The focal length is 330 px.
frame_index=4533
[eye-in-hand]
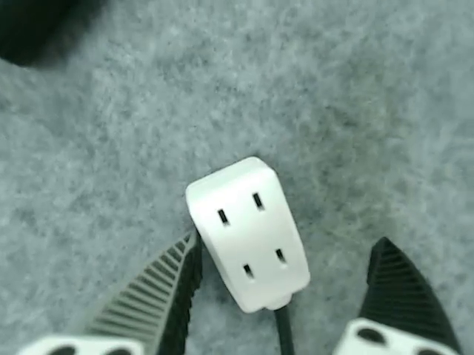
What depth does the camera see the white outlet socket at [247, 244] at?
Around 105 millimeters.
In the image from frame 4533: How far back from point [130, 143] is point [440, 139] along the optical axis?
Around 26 millimeters.
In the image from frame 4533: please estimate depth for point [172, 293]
Around 89 millimeters.
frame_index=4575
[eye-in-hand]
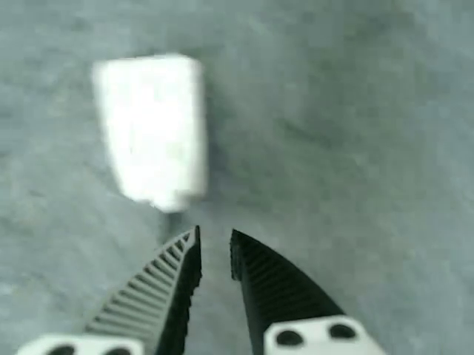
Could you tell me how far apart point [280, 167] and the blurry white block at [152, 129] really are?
Around 58 millimeters.
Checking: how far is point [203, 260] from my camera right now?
Around 149 millimeters.
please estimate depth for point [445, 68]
Around 143 millimeters.
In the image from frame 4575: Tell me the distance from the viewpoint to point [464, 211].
Around 159 millimeters.
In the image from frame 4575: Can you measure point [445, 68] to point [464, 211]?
Around 68 millimeters.
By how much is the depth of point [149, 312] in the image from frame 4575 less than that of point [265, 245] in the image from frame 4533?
25 millimeters.
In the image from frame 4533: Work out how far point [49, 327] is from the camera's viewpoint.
Around 122 millimeters.
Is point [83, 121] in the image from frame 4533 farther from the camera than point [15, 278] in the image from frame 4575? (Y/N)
N.
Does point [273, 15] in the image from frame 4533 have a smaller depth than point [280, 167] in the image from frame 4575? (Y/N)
Y.
